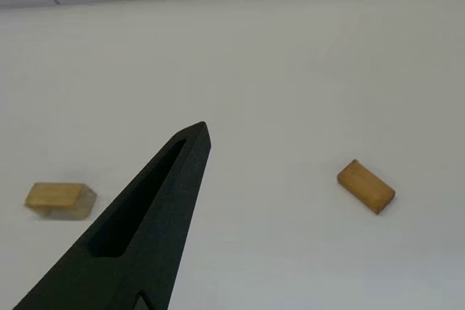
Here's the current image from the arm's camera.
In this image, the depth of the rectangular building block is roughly 0.44 meters.
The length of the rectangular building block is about 0.06 meters.
